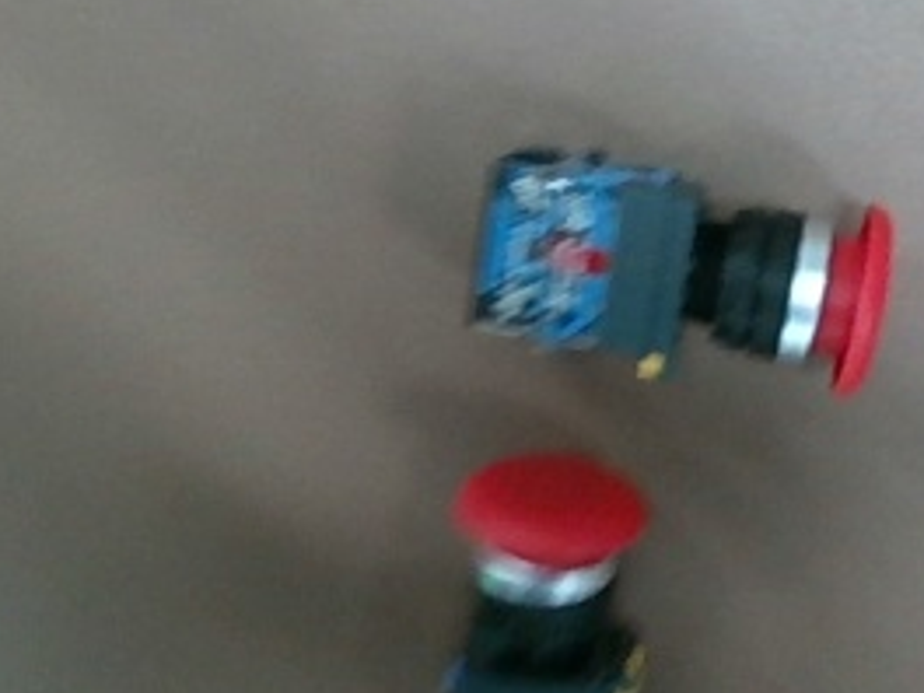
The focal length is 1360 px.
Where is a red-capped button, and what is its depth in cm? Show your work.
Pixel: (547, 505)
Edges: (468, 483), (639, 534)
Apparent size = √((639 − 468)² + (534 − 483)²) = 178 px
Real size ≈ 3.7 cm
Depth = focal length × real size / apparent size = 1360 × 3.7 / 178 = 28.3 cm
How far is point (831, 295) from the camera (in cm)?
25.6
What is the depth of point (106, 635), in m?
0.304
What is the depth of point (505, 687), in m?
0.277
